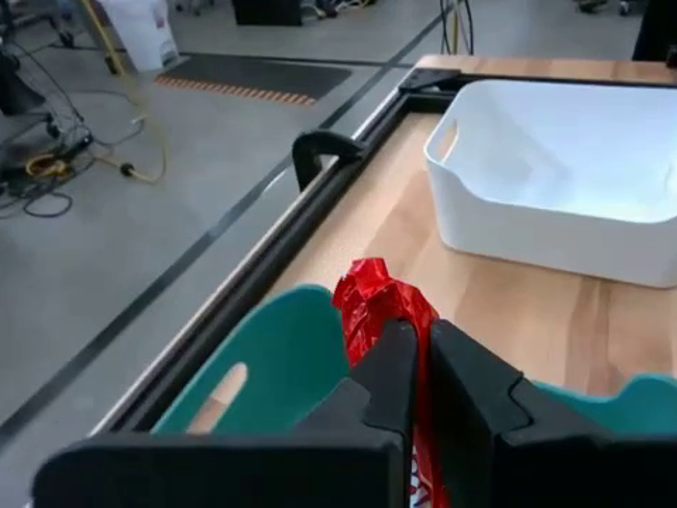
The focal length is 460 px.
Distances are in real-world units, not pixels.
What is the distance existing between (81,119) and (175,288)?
1.88m

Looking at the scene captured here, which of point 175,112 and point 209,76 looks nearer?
point 175,112

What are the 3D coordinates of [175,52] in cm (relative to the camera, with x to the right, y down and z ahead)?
(-127.3, -158.4, 372.2)

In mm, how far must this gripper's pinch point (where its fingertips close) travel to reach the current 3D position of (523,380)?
38

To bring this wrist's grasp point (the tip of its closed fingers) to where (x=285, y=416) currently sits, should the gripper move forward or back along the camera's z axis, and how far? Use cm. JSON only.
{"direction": "forward", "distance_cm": 14.4}

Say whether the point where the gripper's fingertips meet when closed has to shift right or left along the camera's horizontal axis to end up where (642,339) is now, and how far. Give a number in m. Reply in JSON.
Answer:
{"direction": "right", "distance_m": 0.167}

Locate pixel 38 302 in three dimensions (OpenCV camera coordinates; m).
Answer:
(-1.106, 0.181, 1.786)

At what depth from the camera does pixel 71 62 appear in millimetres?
4006

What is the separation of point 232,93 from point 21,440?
2269 millimetres

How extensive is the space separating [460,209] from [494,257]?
5.0 cm

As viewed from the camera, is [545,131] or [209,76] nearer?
[545,131]

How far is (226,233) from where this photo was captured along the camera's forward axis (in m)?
1.90

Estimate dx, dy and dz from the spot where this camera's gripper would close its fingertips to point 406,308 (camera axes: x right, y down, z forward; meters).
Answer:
(-0.004, -0.008, -0.003)

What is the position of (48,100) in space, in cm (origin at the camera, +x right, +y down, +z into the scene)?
(-196.0, -104.0, 327.7)

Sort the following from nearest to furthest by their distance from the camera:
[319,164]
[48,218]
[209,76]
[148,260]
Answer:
[319,164] < [148,260] < [48,218] < [209,76]

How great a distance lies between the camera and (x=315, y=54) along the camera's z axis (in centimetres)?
327.8

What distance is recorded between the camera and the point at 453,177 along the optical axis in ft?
0.99

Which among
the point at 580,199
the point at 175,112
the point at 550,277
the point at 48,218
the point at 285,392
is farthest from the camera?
the point at 175,112

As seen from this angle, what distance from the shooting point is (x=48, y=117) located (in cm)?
296.8

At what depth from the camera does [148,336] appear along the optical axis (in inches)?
61.16

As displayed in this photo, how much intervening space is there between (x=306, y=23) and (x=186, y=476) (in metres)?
4.30

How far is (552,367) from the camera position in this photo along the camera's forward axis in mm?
262

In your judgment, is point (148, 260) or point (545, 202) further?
point (148, 260)

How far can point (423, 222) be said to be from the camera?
15.03 inches

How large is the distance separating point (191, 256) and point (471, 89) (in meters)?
1.61

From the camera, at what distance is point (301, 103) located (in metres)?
2.71

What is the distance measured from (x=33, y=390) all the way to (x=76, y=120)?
207.3cm
